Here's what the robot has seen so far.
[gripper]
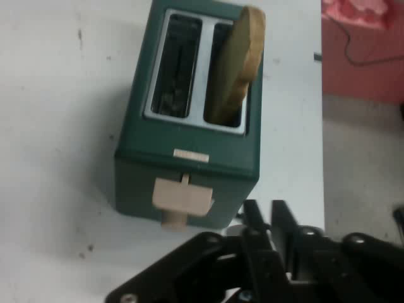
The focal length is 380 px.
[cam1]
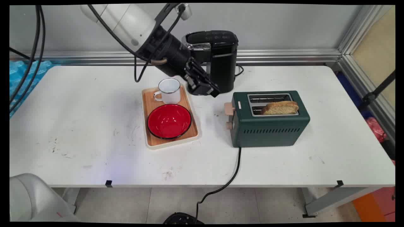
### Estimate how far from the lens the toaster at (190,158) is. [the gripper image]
32.3 cm

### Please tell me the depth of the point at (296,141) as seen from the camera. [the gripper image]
55.1 cm

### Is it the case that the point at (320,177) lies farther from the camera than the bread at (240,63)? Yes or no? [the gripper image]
yes

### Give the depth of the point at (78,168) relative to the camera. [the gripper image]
47.7 cm

